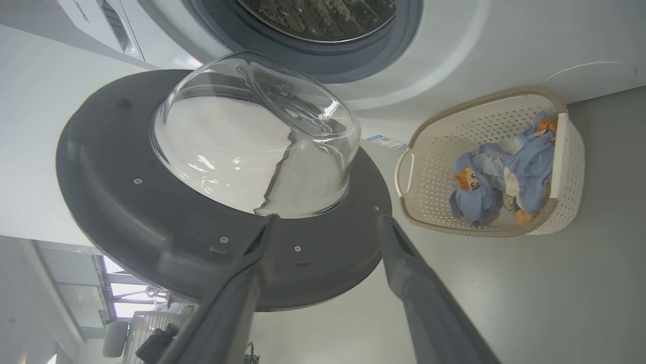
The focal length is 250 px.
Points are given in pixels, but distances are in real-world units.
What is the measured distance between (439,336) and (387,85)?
19.71 inches

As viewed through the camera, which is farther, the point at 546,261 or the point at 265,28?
the point at 265,28

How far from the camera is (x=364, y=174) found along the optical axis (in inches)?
16.10

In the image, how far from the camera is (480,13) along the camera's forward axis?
0.897ft

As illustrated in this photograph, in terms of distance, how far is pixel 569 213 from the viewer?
357 mm

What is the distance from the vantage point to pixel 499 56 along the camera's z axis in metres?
0.325

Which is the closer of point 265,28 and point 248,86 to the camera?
point 248,86

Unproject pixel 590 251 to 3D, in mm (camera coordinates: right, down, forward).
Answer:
(415, 78, 360)

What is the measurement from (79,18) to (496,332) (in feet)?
3.136

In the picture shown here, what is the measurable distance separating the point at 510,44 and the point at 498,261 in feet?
1.244

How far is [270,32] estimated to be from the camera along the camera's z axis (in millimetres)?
480

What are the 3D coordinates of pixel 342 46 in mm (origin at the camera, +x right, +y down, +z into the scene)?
(44, -311, 495)

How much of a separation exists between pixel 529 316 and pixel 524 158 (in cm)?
27.5

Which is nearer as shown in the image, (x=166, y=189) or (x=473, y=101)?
(x=166, y=189)

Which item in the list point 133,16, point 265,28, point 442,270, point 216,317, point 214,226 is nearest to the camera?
point 216,317

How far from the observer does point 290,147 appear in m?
0.297

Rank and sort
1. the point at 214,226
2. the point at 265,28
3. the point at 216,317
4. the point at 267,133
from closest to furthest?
the point at 216,317 < the point at 214,226 < the point at 267,133 < the point at 265,28

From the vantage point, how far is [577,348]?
348mm

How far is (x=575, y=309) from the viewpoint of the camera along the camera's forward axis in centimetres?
36.3

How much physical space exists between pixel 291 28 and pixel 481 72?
1.205 feet

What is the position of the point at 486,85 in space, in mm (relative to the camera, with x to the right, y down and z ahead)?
(267, -185, 391)

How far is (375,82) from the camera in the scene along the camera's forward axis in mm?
477

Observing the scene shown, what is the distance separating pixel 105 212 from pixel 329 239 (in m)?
0.225
